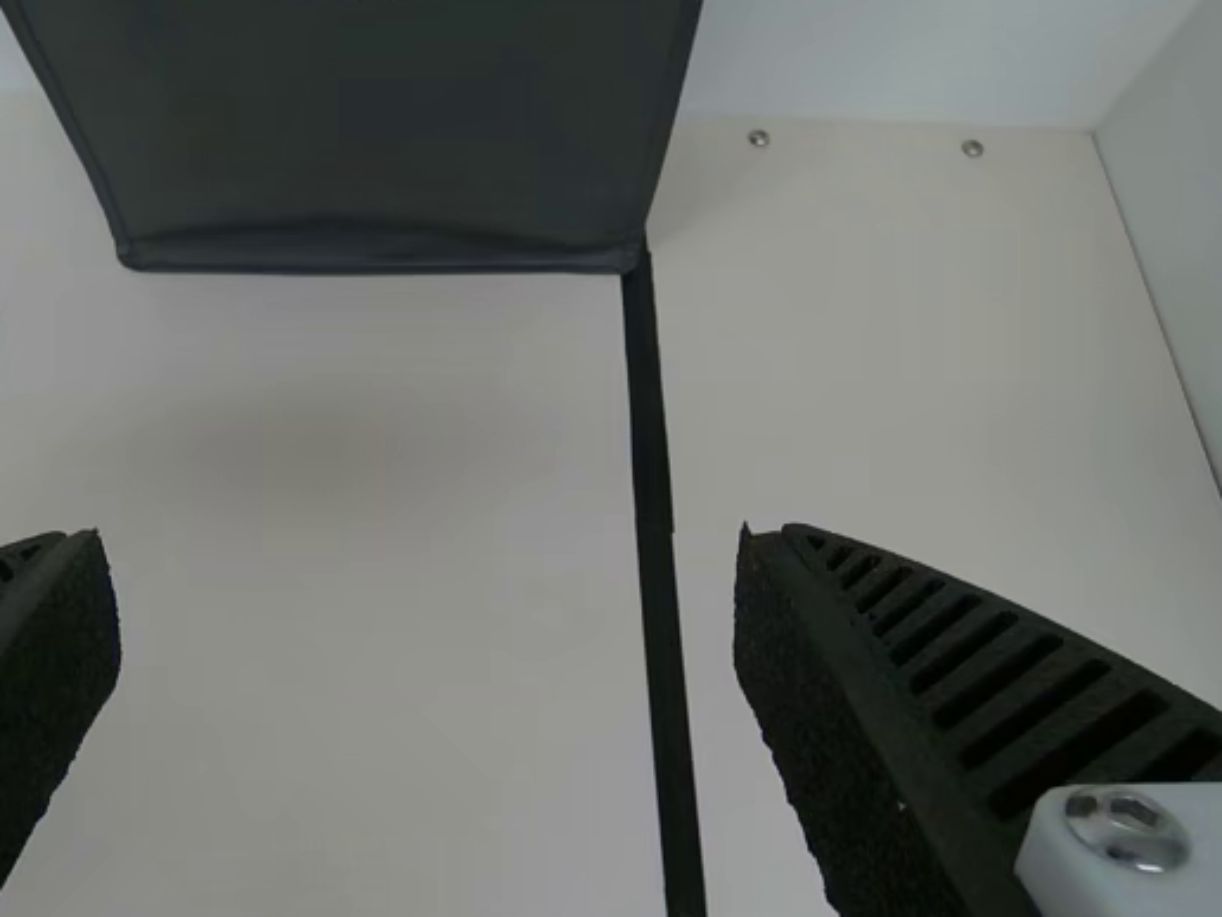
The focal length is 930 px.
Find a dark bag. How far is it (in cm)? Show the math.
Location: (283, 98)
Edge pixels: (50, 99), (676, 99)
Size in pixels = 676 − 50 = 626 px
Real size ≈ 28.8 cm
Depth = focal length × real size / size in pixels = 930 × 28.8 / 626 = 42.8 cm
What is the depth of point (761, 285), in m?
0.539
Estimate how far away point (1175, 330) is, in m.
0.533
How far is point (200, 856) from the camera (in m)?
0.395
